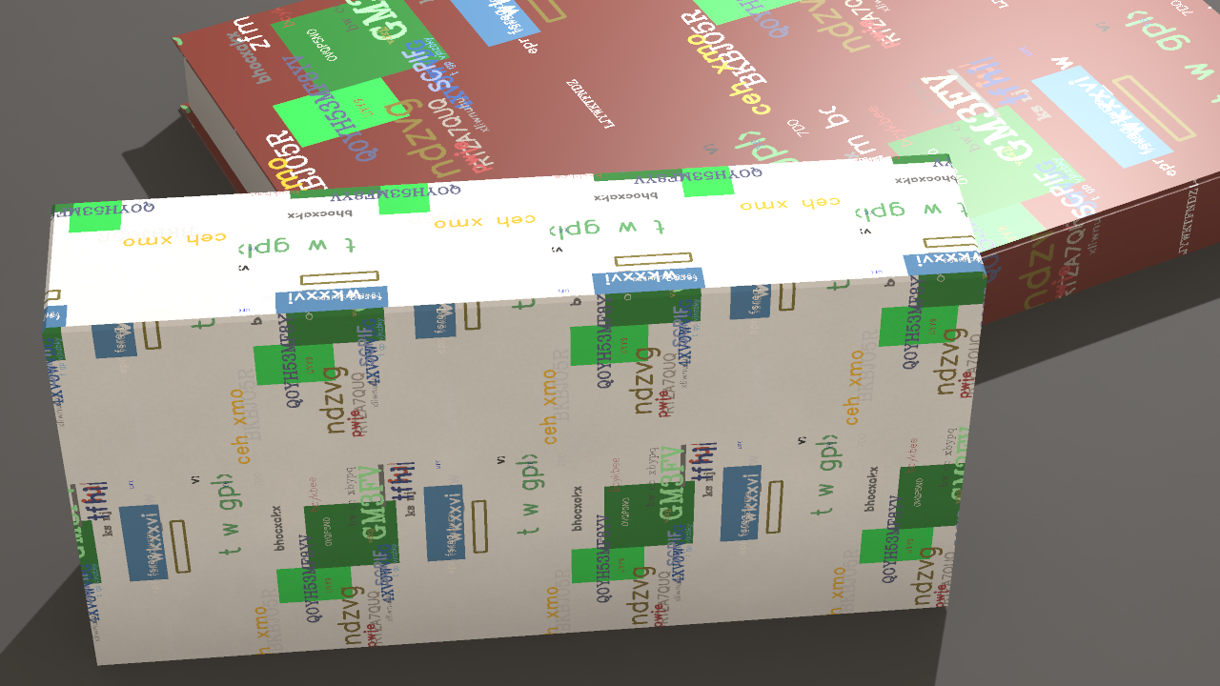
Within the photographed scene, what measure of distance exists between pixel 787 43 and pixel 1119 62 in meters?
0.08

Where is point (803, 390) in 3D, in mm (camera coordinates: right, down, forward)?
(37, 9, 547)

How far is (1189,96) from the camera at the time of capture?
0.69m

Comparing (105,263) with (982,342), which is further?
(982,342)

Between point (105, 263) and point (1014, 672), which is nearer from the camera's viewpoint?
point (105, 263)

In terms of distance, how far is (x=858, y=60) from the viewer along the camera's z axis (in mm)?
702

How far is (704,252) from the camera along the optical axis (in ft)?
1.76

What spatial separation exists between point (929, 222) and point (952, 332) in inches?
0.85

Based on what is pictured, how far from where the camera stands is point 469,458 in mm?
550

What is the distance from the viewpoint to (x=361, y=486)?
0.55m

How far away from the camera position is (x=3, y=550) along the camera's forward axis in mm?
604

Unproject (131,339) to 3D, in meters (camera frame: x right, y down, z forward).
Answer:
(-0.088, -0.001, 0.522)

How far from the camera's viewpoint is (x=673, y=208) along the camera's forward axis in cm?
54.7

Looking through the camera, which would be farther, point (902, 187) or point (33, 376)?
point (33, 376)

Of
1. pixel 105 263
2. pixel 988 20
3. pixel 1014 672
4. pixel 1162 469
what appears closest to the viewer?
pixel 105 263

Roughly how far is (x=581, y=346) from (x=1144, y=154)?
19.7 centimetres

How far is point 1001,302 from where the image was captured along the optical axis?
2.161ft

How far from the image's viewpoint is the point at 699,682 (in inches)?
22.69

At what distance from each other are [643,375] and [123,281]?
0.10 meters

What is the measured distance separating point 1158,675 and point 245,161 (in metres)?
0.25

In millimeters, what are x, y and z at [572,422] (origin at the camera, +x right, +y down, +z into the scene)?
(-7, 15, 547)

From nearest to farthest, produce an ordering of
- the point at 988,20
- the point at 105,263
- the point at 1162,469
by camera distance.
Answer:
the point at 105,263 → the point at 1162,469 → the point at 988,20

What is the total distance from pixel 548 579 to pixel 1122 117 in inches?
7.99
